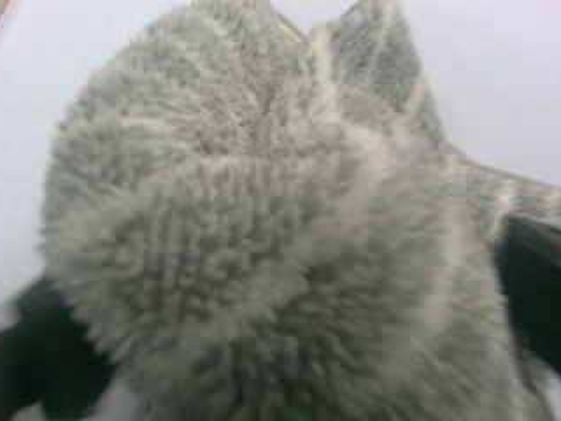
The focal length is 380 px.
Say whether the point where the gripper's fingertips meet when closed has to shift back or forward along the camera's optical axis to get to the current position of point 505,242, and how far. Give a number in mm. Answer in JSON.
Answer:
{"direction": "back", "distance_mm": 29}

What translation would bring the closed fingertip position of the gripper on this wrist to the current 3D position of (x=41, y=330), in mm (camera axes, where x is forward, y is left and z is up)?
(-52, 49, -12)

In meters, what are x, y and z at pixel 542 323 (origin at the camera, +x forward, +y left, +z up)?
(0.075, -0.053, -0.023)

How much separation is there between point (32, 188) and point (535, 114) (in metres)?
0.19

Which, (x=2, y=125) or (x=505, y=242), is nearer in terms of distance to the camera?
(x=505, y=242)

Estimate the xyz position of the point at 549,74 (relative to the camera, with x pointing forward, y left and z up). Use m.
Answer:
(0.153, -0.111, 0.056)

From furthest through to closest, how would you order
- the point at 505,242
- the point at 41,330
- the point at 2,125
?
1. the point at 2,125
2. the point at 505,242
3. the point at 41,330

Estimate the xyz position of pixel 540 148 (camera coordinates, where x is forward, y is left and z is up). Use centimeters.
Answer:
(13.9, -9.7, 2.3)

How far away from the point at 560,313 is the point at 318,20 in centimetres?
14.1

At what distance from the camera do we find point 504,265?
8.4cm

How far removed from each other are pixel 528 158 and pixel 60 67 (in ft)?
0.59

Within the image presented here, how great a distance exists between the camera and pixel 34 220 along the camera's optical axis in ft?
0.41

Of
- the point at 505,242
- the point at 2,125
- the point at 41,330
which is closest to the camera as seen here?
the point at 41,330

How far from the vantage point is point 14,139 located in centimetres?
13.6

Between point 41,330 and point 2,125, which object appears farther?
point 2,125

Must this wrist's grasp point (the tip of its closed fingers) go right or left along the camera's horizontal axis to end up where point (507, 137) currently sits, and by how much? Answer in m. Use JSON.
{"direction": "right", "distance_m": 0.074}

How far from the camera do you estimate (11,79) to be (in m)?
0.15

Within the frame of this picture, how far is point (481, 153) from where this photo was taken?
138mm

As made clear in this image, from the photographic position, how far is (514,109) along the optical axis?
146 mm

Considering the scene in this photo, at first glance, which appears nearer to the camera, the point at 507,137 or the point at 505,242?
the point at 505,242

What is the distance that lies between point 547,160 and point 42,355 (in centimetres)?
16.1

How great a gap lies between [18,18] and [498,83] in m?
0.20

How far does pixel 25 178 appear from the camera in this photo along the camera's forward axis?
0.428ft

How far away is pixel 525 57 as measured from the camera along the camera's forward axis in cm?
15.6

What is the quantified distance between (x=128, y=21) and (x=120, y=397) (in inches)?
5.60

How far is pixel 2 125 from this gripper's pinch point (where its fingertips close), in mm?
120

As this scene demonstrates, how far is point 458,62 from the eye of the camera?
154 millimetres
